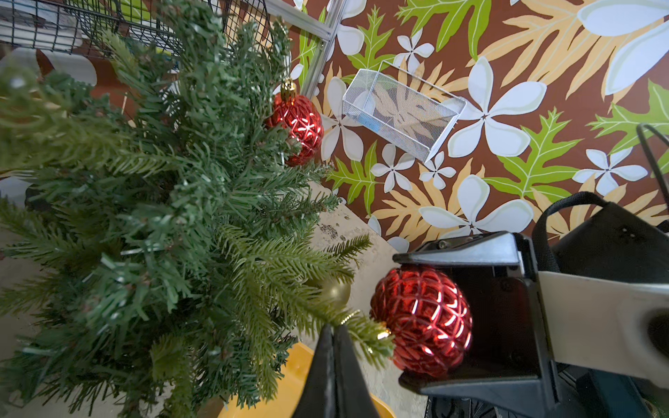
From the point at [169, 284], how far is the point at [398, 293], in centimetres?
~11.1 cm

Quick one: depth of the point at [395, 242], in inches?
~32.2 in

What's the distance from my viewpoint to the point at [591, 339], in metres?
~0.126 m

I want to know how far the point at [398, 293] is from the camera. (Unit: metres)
~0.123 m

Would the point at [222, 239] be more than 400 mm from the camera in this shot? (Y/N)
N

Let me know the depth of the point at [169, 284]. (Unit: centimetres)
~10.8 cm

